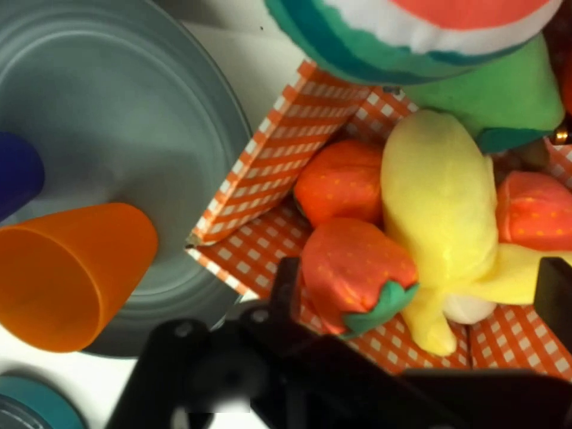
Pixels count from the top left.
[request] depth of the red fruit near (336, 191)
Give it in centimeters.
[reply] ~21.5 cm
[request] Determine the physical width of the strawberry near (357, 267). Give it in centimeters.
[reply] ~4.8 cm
[request] hey which is further back, the plate near (82, 75) or the strawberry near (357, 267)
[reply] the plate
[request] How far is it from the plate near (82, 75) over to the red fruit near (336, 191), in centimeters?
[reply] ~19.0 cm
